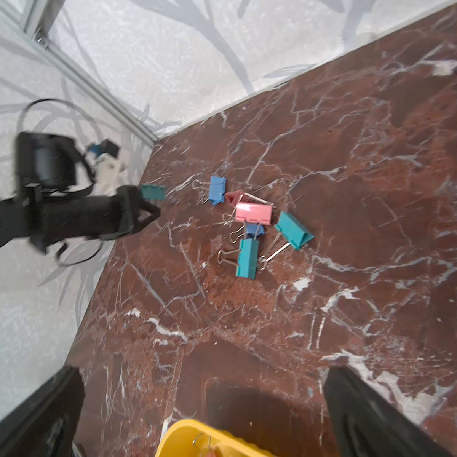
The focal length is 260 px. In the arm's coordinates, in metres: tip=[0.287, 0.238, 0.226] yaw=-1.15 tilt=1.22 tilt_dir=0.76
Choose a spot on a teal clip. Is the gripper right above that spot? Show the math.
Teal clip: at (298, 235)
Going straight down, the gripper lands at: (369, 408)
Gap right in the picture ≈ -0.020 m
Gap up in the picture ≈ 0.174 m
Picture right, in the arm's axes = (cos(yaw), sin(yaw)) = (cos(-1.15), sin(-1.15)) = (0.408, -0.913)
Picture up, in the arm's axes = (-sin(yaw), cos(yaw)) = (0.913, 0.408)
Move = gap right · picture right + gap up · picture up = -0.020 · (0.408, -0.913) + 0.174 · (0.913, 0.408) = (0.151, 0.089) m
Goal = tip + move = (0.287, 0.238) + (0.151, 0.089) = (0.438, 0.327) m
Length of the move = √(0.151² + 0.089²) = 0.175 m
Lined up (within 0.02 m)? 0.175 ≥ 0.02, so no
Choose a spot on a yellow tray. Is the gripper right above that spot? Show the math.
Yellow tray: at (186, 432)
Going straight down, the gripper lands at: (369, 408)
Gap right in the picture ≈ -0.168 m
Gap up in the picture ≈ -0.017 m
Picture right, in the arm's axes = (cos(yaw), sin(yaw)) = (cos(-1.15), sin(-1.15)) = (0.408, -0.913)
Picture up, in the arm's axes = (-sin(yaw), cos(yaw)) = (0.913, 0.408)
Move = gap right · picture right + gap up · picture up = -0.168 · (0.408, -0.913) + (-0.017) · (0.913, 0.408) = (-0.084, 0.146) m
Goal = tip + move = (0.287, 0.238) + (-0.084, 0.146) = (0.203, 0.384) m
Length of the move = √((-0.084)² + 0.146²) = 0.168 m
Lined up (within 0.02 m)? 0.168 ≥ 0.02, so no
